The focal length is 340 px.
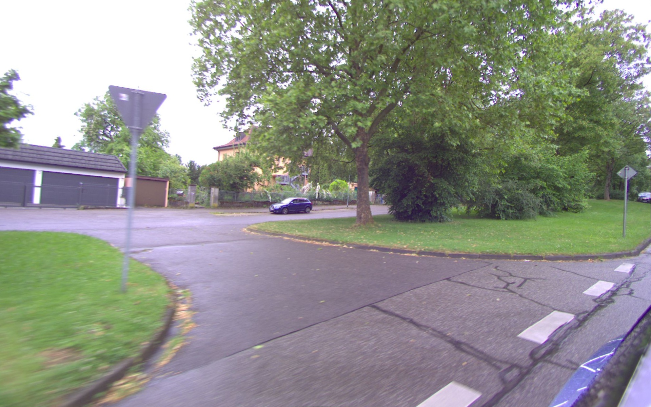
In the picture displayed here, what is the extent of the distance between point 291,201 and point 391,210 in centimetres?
1219

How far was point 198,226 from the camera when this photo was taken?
18.5 m

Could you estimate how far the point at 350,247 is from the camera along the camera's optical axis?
10967 millimetres

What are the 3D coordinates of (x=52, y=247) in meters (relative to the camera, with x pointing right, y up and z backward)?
(-7.35, -1.27, -9.20)

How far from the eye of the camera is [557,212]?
76.5 feet

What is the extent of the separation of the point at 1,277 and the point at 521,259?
1104cm

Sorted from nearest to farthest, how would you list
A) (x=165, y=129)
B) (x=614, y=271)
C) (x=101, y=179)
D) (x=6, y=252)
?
(x=614, y=271), (x=6, y=252), (x=101, y=179), (x=165, y=129)

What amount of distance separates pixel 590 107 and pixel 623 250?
28085mm

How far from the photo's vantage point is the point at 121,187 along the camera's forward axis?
29.4 m

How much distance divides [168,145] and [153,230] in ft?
142

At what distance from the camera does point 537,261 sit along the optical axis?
322 inches

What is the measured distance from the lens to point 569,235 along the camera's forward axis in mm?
12342

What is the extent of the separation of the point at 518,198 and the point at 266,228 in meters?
16.8

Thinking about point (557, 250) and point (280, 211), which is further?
point (280, 211)

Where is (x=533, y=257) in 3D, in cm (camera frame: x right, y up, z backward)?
(550, -144, -870)

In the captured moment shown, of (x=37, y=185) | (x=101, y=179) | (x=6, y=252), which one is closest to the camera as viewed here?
(x=6, y=252)

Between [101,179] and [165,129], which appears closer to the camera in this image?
[101,179]

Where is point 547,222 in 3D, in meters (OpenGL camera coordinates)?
(12.10, -1.18, -17.98)

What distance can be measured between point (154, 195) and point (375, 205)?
24.5m

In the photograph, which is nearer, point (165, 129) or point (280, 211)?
point (280, 211)

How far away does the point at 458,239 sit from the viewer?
10.6 meters

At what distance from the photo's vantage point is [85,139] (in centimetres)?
4820

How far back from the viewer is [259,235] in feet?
47.5
